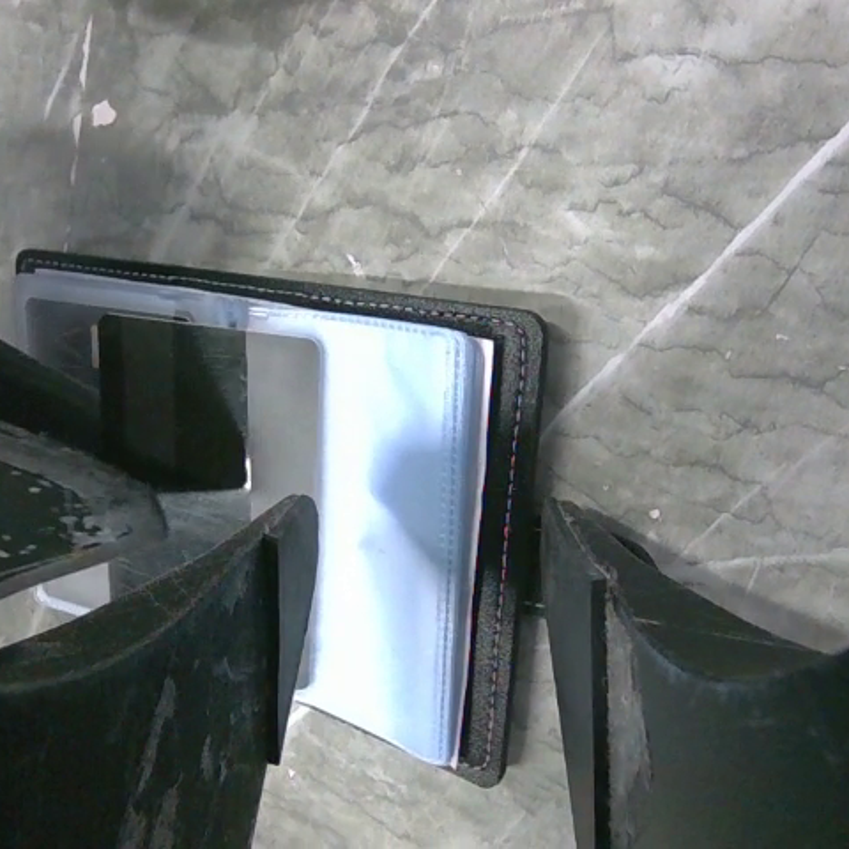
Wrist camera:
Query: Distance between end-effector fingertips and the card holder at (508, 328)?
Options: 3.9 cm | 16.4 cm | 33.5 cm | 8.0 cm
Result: 3.9 cm
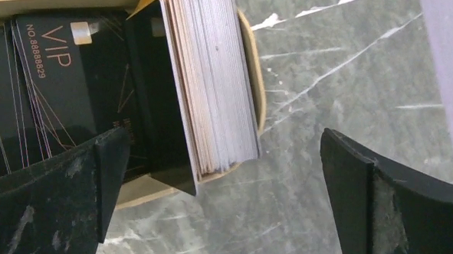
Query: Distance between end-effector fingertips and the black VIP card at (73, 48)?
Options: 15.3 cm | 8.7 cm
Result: 8.7 cm
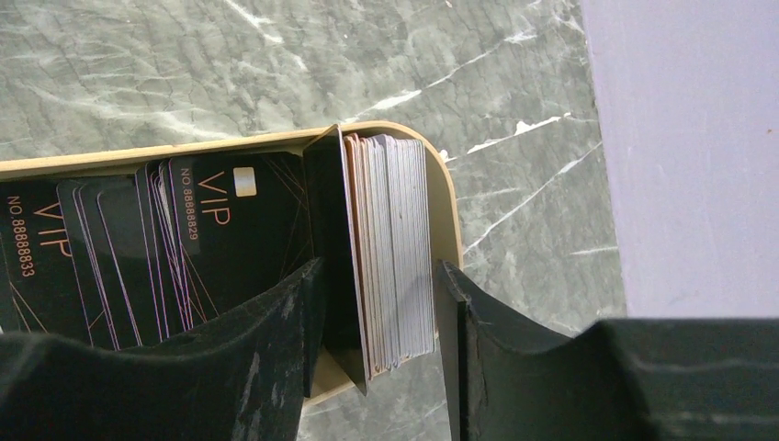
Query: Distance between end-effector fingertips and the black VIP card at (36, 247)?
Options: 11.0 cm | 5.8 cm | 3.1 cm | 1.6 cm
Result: 11.0 cm
